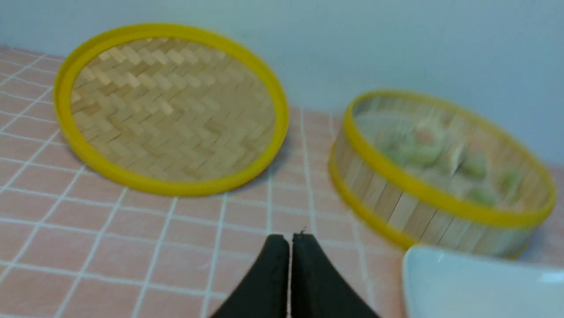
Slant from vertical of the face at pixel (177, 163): 85°
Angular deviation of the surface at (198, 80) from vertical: 57°
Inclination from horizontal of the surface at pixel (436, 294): 7°
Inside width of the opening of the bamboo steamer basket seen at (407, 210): 25.0 cm
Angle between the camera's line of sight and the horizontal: 31°
